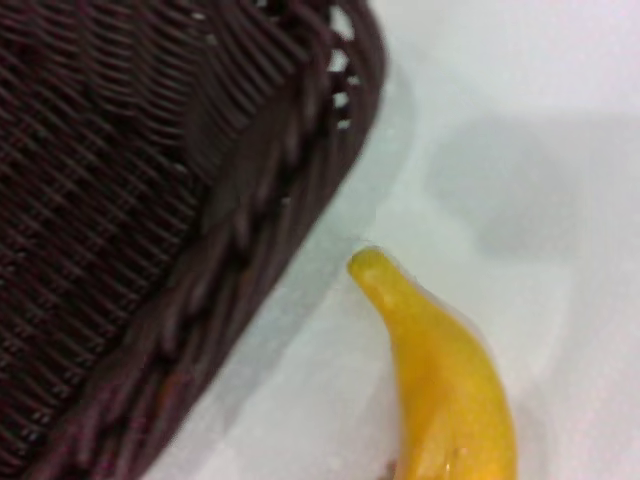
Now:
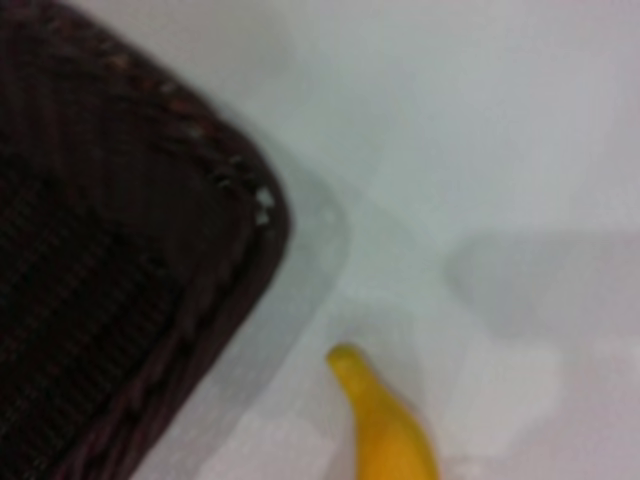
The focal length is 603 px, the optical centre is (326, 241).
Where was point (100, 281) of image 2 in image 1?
[104, 178]
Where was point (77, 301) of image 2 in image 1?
[77, 204]
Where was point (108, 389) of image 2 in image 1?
[126, 311]
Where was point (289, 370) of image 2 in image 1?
[347, 281]
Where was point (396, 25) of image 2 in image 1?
out of view
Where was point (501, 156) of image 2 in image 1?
out of view
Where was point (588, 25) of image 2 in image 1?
out of view
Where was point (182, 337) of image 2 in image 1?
[230, 236]
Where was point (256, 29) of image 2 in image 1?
out of view
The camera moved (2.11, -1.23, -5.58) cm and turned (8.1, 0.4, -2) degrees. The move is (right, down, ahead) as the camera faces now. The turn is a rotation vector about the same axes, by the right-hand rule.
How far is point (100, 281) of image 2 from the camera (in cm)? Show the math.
In image 1: (104, 178)
Lens distortion: small
Without the rotation = (104, 178) rotated by (-8.1, -0.4, 2) degrees = (101, 256)
Parallax in y = 256 - 281 = -25 px
Pixels from centre = 256 - 241 = 15 px
Depth = (focal length · move down - pixels from centre · move ahead) / parallax = (603 · (-1.23) - 15 · (-5.58)) / (-25) = (-741.69 - (-83.7)) / (-25) = -657.99 / (-25) = 26.3 cm
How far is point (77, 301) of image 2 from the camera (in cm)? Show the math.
In image 1: (77, 204)
Lens distortion: small
Without the rotation = (77, 204) rotated by (-8.1, -0.4, 2) degrees = (72, 281)
Parallax in y = 281 - 301 = -20 px
Pixels from centre = 281 - 241 = 40 px
Depth = (focal length · move down - pixels from centre · move ahead) / parallax = (603 · (-1.23) - 40 · (-5.58)) / (-20) = (-741.69 - (-223.2)) / (-20) = -518.49 / (-20) = 25.9 cm
